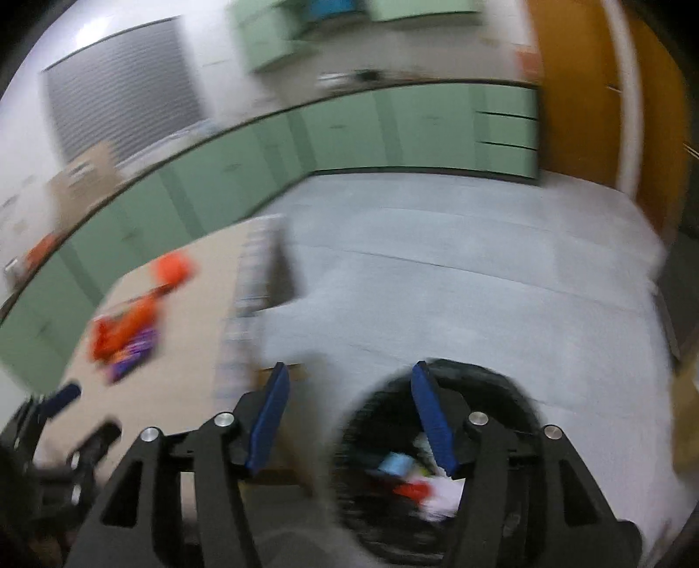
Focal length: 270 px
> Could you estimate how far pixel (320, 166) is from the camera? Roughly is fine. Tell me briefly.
Maybe 2.4 m.
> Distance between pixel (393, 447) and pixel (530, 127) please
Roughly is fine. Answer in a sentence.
I get 2.0 m.
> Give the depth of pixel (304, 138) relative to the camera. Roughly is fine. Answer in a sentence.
That's 2.3 m.
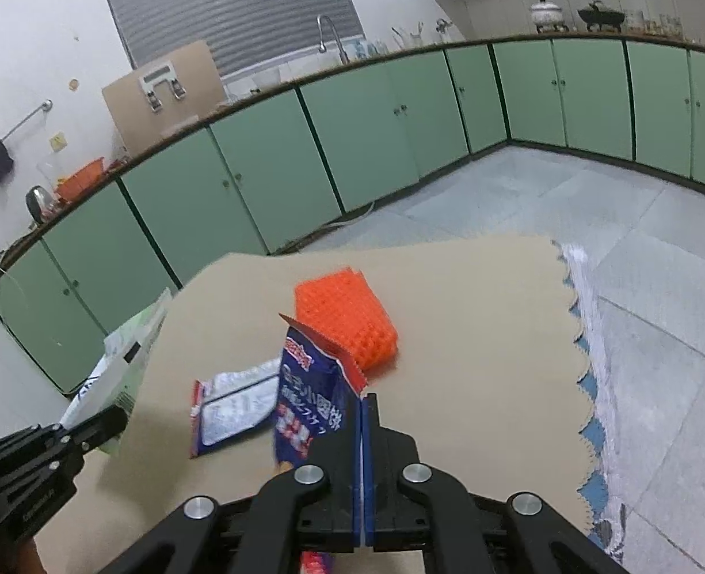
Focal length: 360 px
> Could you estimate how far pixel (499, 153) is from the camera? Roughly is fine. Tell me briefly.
Maybe 2.1 m.
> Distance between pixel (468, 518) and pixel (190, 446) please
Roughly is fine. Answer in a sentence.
I get 0.3 m.
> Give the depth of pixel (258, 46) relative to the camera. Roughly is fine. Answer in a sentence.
That's 1.7 m.
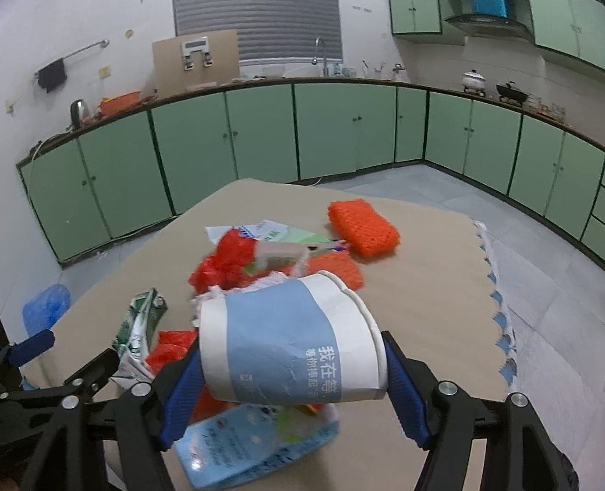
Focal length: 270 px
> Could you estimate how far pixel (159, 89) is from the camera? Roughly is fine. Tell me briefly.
Maybe 1.3 m.
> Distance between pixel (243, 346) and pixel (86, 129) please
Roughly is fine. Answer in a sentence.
I get 1.6 m.
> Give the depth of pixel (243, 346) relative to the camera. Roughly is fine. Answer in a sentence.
That's 0.1 m.
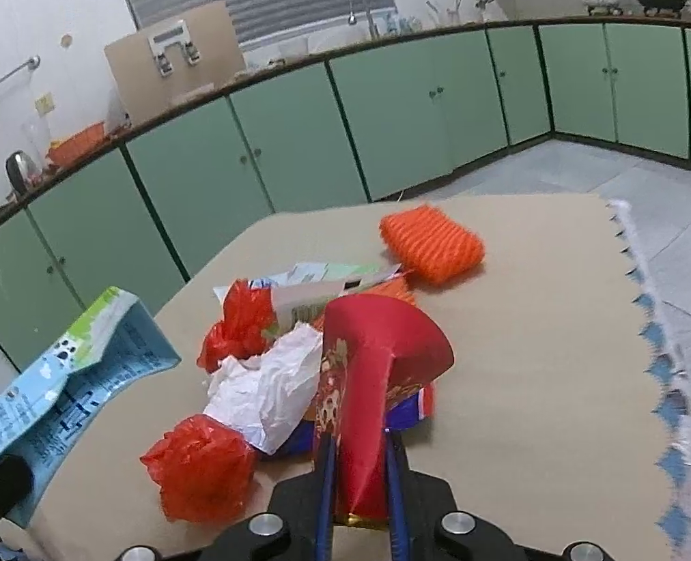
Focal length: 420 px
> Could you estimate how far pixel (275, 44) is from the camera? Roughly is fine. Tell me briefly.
Maybe 1.9 m.
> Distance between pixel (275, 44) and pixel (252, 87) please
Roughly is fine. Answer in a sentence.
I get 0.7 m.
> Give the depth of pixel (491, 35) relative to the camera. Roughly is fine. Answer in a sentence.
That's 1.9 m.
